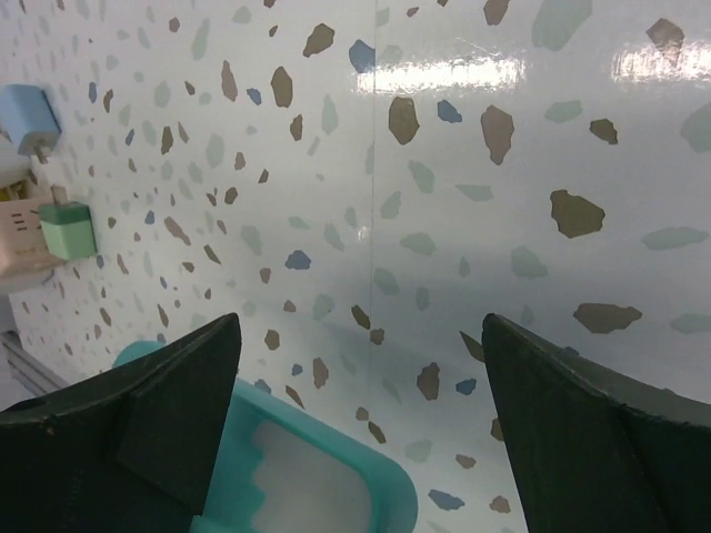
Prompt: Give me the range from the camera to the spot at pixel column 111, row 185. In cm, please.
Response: 34.0 cm.

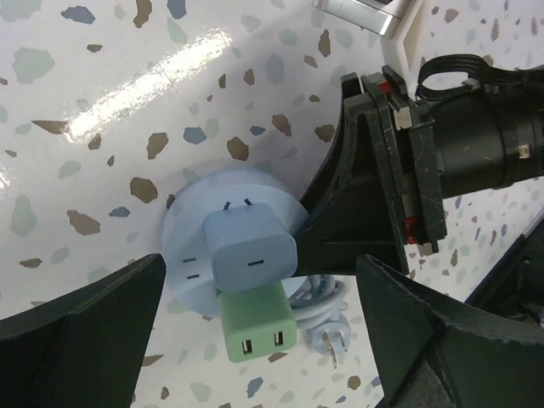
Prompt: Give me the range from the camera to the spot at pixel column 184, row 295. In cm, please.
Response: 20.7 cm.

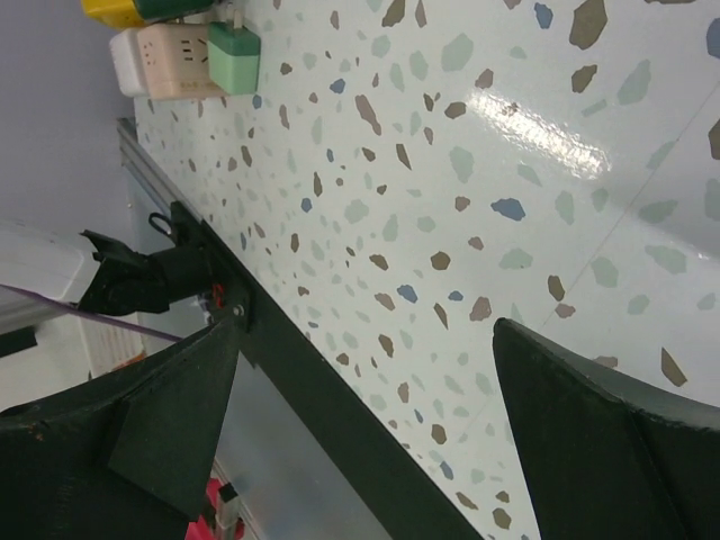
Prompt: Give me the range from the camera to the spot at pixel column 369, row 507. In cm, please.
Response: 44.3 cm.

